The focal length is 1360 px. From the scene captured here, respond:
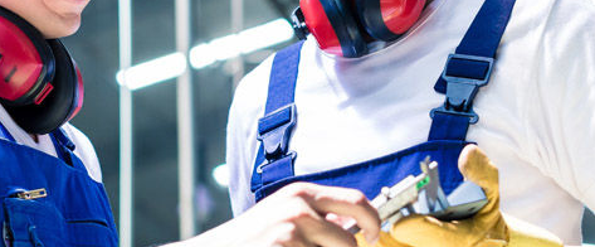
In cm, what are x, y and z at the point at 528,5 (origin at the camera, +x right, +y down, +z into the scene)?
(34, -17, 200)

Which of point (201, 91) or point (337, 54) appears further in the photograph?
point (201, 91)

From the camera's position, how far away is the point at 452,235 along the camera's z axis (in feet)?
4.92

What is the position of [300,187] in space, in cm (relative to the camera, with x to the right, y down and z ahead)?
(0, 7, 144)

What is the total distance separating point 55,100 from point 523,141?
68cm

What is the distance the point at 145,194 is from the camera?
15.0 m

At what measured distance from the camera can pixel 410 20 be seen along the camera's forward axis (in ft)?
6.89

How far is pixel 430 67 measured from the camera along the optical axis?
2056 mm

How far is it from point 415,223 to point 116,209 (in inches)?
524

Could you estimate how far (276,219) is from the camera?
1416mm

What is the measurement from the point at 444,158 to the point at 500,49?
19 cm

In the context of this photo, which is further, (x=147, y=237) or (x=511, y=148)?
(x=147, y=237)

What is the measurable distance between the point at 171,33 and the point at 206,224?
347cm

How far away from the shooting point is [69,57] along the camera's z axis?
2052 mm

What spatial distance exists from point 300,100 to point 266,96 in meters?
0.10

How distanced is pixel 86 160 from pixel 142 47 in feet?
30.9

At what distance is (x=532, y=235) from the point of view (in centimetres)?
163

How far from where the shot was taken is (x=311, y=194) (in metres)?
1.44

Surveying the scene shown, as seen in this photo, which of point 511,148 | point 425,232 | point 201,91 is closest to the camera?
point 425,232

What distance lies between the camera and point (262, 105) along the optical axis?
227cm

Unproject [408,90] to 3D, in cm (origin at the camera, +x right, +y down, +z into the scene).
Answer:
(17, -5, 205)

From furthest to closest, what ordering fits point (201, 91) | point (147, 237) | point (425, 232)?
point (147, 237)
point (201, 91)
point (425, 232)

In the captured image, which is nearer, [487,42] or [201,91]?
[487,42]
